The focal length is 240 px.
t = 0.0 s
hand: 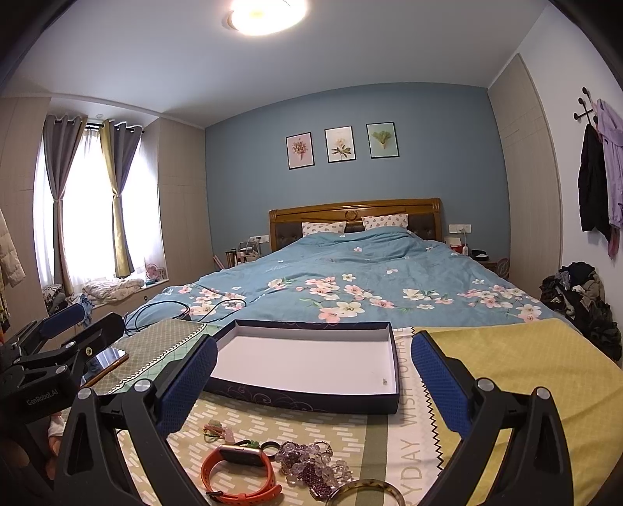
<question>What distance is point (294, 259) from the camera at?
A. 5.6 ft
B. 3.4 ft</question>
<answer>A.</answer>
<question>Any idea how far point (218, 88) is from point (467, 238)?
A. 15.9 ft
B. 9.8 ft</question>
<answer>B.</answer>
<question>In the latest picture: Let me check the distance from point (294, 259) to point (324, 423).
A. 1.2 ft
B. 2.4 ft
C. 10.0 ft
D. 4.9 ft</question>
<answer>D.</answer>
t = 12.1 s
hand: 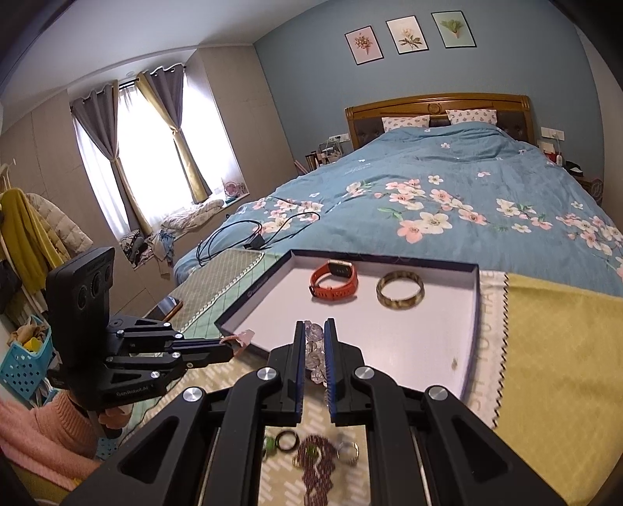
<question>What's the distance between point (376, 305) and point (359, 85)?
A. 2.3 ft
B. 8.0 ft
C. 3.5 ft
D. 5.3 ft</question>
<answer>B.</answer>
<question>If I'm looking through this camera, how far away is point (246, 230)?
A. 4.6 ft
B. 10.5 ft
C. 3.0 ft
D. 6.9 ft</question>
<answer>C.</answer>
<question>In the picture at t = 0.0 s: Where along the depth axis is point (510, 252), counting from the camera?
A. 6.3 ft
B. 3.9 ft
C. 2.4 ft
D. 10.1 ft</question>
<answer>A.</answer>
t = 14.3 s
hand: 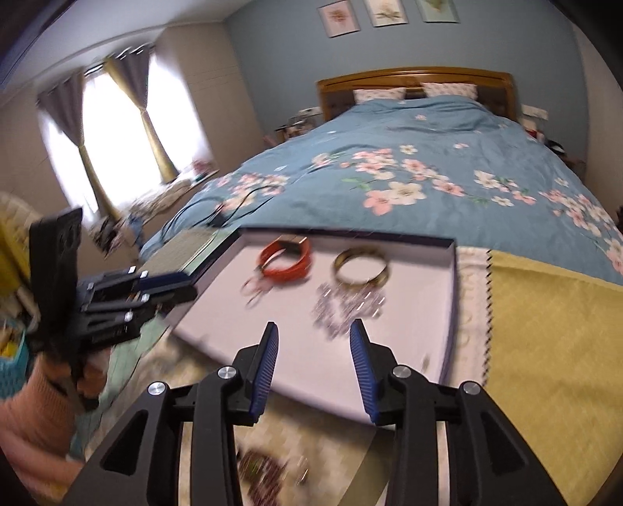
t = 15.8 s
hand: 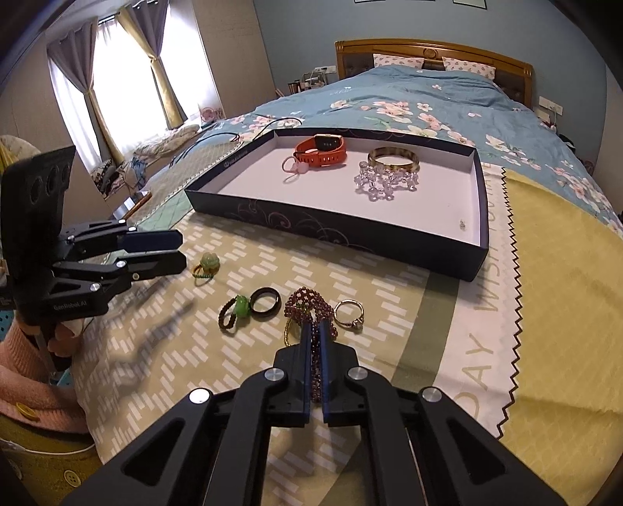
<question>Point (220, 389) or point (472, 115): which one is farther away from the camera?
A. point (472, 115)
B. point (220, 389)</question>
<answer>A.</answer>
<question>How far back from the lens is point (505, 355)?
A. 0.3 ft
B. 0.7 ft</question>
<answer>A.</answer>
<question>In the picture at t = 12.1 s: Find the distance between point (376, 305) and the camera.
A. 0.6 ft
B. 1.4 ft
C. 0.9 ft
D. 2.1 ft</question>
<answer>C.</answer>
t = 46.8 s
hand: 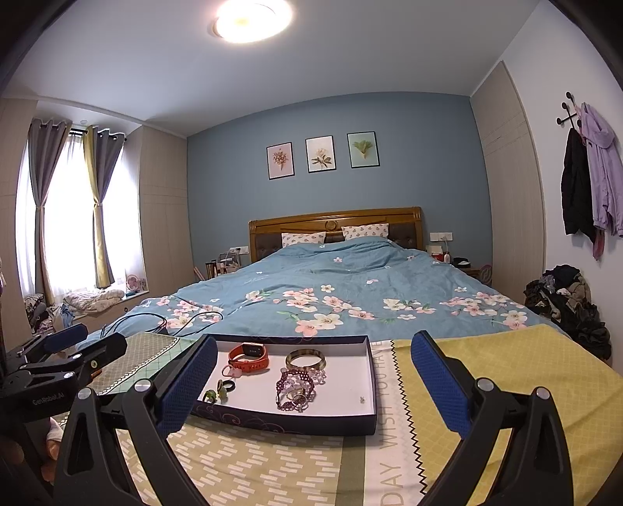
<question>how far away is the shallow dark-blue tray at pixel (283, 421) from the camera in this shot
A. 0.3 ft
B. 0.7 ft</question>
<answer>B.</answer>
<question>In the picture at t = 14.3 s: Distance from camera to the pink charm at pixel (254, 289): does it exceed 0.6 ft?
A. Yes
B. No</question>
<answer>A.</answer>
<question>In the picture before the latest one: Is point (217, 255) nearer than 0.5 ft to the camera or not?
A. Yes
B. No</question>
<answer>B.</answer>
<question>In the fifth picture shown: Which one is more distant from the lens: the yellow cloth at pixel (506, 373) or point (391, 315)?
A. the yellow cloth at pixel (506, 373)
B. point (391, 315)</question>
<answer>B.</answer>
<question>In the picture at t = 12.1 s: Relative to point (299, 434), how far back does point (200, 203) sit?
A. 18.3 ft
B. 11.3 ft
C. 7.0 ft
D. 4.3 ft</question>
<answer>C.</answer>
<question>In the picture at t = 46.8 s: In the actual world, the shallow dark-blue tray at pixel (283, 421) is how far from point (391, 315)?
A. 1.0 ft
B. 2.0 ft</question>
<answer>B.</answer>
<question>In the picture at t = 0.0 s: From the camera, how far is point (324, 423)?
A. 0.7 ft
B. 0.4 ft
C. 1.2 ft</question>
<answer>A.</answer>
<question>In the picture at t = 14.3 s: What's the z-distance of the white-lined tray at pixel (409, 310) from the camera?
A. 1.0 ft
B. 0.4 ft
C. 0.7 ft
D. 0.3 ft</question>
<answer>C.</answer>
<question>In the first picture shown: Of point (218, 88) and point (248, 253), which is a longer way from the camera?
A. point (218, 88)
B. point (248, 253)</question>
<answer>B.</answer>
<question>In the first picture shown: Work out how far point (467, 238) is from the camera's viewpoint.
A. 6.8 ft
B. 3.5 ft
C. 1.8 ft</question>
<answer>A.</answer>
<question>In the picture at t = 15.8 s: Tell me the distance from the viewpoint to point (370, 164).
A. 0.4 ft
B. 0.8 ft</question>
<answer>B.</answer>
